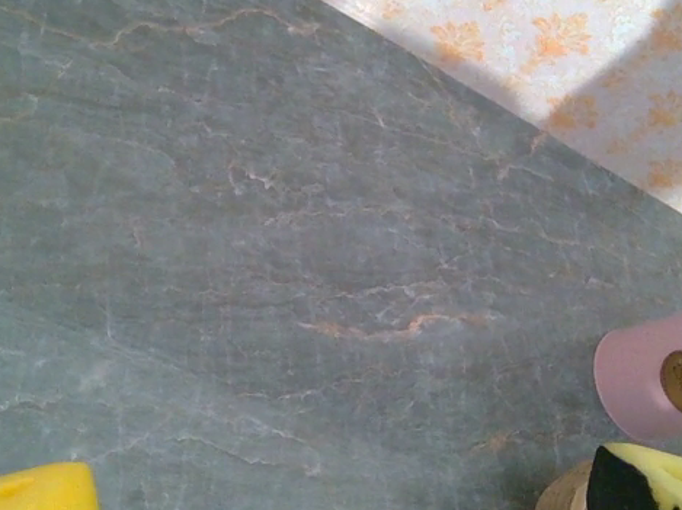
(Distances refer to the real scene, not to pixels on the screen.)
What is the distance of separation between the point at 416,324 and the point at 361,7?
12.20 inches

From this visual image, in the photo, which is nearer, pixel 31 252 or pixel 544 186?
pixel 31 252

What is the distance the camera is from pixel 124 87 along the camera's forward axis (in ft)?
1.410

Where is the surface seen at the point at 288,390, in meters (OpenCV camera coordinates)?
(-0.037, 0.095, 0.399)

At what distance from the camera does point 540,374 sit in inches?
19.64

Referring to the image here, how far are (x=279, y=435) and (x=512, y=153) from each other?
0.374 meters

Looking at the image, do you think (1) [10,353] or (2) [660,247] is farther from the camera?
(2) [660,247]

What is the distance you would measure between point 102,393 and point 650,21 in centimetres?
52.4

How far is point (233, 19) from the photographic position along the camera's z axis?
498 millimetres

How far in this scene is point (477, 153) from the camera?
0.567 m

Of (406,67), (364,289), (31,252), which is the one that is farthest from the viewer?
(406,67)

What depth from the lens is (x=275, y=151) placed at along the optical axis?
1.531 feet

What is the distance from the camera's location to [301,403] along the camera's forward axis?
399mm

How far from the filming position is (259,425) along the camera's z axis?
0.381 m

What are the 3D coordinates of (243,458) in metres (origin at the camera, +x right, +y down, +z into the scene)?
(-0.064, 0.133, 0.369)

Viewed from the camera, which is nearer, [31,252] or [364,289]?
[31,252]

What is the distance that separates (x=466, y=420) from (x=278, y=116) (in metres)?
0.291

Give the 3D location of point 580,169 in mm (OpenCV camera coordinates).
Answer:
(262, -94, 627)

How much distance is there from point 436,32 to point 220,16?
0.206m

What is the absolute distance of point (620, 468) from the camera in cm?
8.2

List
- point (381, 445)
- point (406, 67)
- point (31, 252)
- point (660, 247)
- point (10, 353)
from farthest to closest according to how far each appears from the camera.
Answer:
point (660, 247), point (406, 67), point (381, 445), point (31, 252), point (10, 353)

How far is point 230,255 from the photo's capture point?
0.417 meters

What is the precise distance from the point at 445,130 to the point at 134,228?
31.3 centimetres
